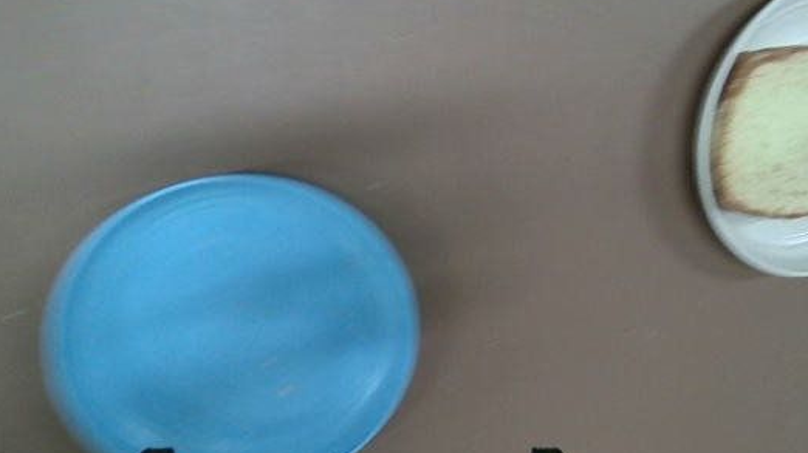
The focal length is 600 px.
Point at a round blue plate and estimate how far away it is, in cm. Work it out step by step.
Pixel: (231, 336)
Edge pixels: (41, 337), (418, 337)
Size in pixels = 418 - 41 = 377 px
Physical size ≈ 21.9 cm
Distance = focal length × physical size / size in pixels = 600 × 21.9 / 377 = 34.9 cm
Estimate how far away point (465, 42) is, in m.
0.344
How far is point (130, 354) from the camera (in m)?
0.343
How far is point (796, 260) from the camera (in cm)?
41.2
